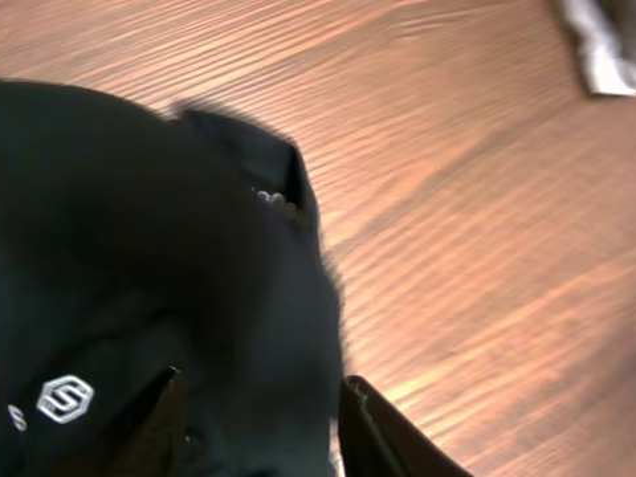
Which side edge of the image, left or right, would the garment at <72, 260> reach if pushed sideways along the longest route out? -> right
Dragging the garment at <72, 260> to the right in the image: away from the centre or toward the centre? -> toward the centre
